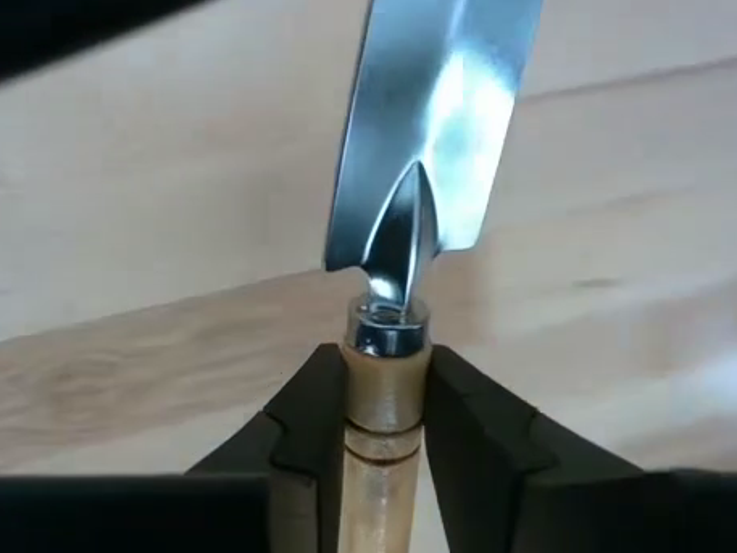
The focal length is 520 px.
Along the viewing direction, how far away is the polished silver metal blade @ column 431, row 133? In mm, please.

89 mm

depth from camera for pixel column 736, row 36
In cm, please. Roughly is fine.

20 cm

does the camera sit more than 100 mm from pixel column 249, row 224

yes

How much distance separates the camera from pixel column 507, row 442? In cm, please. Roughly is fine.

7 cm

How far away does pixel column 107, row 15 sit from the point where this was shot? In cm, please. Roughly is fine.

13 cm

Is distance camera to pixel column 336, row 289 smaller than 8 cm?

no

